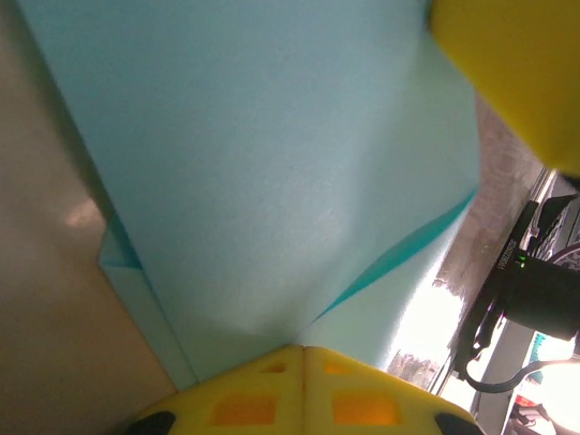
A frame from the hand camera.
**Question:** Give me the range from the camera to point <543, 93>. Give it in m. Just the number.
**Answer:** 0.066

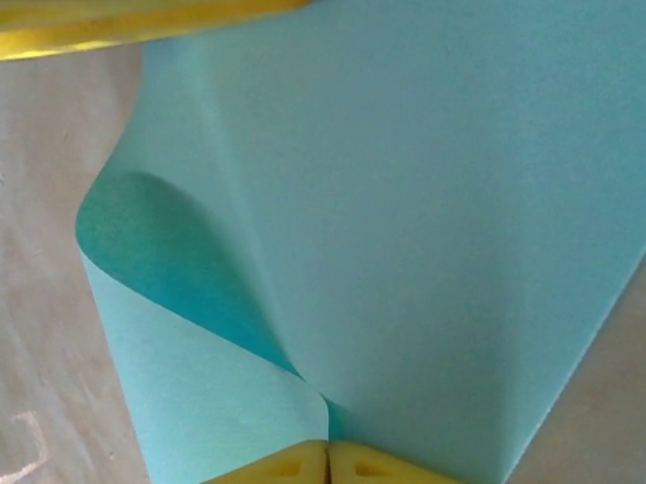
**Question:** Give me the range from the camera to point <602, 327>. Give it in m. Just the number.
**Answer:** 0.063

